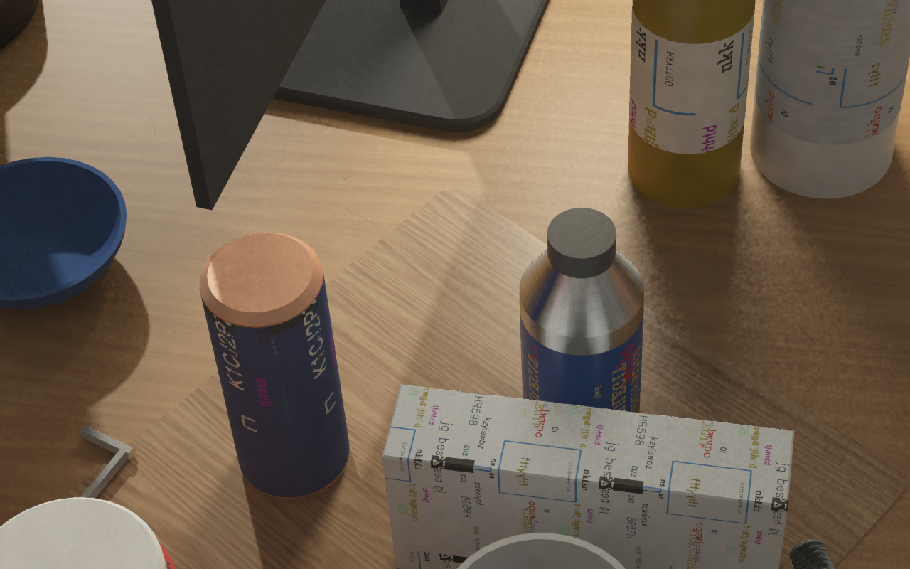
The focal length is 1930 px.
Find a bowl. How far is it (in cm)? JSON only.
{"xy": [55, 230], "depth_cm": 102.1}
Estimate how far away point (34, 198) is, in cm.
102.6
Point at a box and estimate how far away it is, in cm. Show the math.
Location: (581, 481)
Opposite edges: (384, 474), (785, 522)
Size in pixels = sqrt((785 - 384)^2 + (522 - 474)^2) = 404 px
True size: about 16.8 cm
Distance = focal length * true size / size in pixels = 1930 * 16.8 / 404 = 80.3 cm
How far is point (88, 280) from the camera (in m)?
0.97
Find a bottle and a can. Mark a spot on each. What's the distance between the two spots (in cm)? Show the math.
Bottle: pixel (582, 317), depth: about 84.6 cm
Can: pixel (276, 363), depth: about 82.4 cm
Difference in the image plane: about 13.3 cm
Depth difference = 84.6 - 82.4 = 2.2 cm
Distance = sqrt(difference in the image plane^2 + depth difference^2) = sqrt(13.3^2 + 2.2^2) = 13.5 cm
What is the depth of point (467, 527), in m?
0.84
